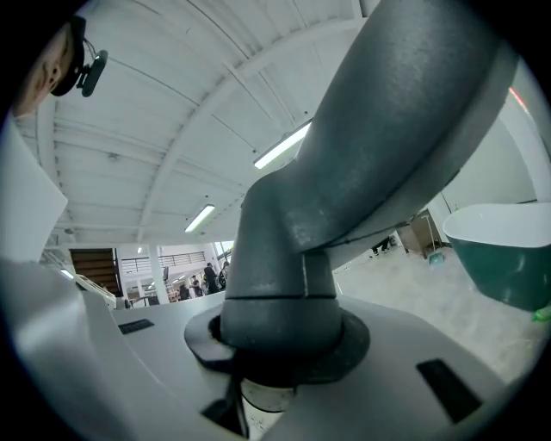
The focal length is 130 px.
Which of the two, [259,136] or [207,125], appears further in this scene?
[259,136]

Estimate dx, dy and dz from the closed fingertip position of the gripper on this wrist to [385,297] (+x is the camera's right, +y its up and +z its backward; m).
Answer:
(1.495, -1.011, -1.264)

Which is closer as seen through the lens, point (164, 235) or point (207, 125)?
point (207, 125)

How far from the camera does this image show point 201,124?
1138 mm

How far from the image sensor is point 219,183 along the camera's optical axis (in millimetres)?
2470

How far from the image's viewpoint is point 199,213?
2544mm

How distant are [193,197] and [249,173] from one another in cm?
130.8

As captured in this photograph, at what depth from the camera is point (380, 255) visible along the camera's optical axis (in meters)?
3.056

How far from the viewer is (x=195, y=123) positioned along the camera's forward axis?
109.0 centimetres

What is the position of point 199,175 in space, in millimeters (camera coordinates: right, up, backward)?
(-1411, 823, -2034)

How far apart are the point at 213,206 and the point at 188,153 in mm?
1167

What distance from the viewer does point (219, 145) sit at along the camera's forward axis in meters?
1.712

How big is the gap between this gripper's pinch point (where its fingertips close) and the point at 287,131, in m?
2.440

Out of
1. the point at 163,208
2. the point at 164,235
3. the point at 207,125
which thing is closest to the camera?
the point at 207,125

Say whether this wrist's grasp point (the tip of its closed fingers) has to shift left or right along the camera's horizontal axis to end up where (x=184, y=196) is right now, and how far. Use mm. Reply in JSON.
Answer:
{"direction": "left", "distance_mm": 1928}

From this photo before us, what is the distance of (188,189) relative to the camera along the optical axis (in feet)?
7.208

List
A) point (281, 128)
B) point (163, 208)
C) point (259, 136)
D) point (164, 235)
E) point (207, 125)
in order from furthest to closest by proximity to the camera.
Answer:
1. point (164, 235)
2. point (163, 208)
3. point (259, 136)
4. point (281, 128)
5. point (207, 125)

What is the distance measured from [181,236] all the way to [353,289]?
15.880 feet

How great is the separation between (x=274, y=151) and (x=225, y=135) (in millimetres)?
746

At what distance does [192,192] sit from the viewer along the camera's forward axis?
2325mm

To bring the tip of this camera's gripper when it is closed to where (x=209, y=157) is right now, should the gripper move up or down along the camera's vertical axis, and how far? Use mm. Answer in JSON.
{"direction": "up", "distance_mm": 1081}

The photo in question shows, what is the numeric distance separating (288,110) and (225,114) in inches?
35.82

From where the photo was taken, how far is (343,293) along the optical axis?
2.225 metres

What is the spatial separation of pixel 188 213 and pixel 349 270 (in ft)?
14.771

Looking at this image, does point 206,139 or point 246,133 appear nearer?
point 206,139

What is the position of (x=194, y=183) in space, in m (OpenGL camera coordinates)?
(-1.596, 0.712, -2.155)

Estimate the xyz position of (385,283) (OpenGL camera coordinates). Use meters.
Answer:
(1.763, -1.031, -1.689)
